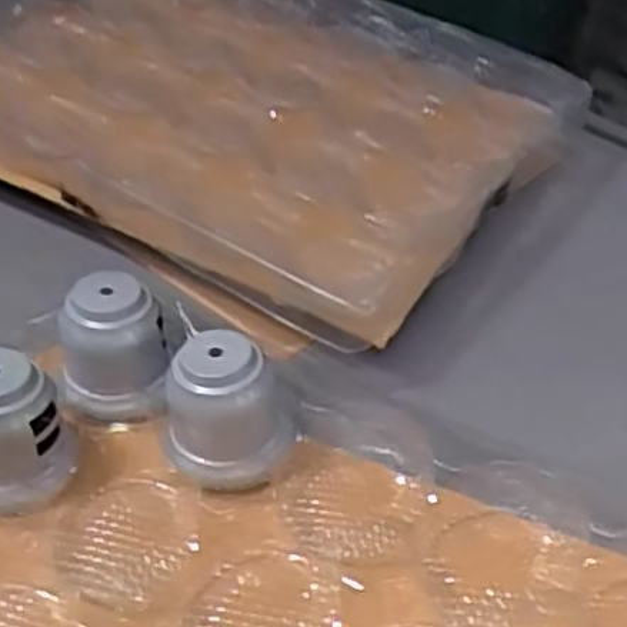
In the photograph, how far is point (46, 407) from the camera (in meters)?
0.583

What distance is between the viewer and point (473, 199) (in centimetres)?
76.2

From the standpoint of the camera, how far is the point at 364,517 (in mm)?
573

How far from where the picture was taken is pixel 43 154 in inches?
31.81

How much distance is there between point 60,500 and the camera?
59.8 cm

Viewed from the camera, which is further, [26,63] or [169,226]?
[26,63]

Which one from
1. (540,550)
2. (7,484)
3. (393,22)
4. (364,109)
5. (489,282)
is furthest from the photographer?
(393,22)

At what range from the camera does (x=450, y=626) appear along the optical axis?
0.504 m

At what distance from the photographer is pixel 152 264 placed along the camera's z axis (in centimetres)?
79.3

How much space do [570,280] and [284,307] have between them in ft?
0.960

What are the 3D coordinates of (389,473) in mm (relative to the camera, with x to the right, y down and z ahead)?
(53, 111, 607)

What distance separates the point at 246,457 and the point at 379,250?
0.225m

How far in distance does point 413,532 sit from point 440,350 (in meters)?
0.219

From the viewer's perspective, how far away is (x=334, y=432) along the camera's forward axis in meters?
0.627

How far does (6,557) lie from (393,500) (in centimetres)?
25.1

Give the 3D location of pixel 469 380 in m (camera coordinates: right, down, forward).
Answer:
(0.131, 0.056, 0.733)

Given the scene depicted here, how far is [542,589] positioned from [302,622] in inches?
5.75

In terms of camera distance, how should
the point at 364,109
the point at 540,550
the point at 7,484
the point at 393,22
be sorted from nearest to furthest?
the point at 540,550, the point at 7,484, the point at 364,109, the point at 393,22

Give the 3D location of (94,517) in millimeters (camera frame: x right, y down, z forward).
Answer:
(-146, 136, 587)

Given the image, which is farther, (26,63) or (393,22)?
(393,22)

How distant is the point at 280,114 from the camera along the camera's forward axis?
88.0cm

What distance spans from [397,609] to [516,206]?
1.676 feet

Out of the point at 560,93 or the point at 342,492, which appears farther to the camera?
the point at 560,93
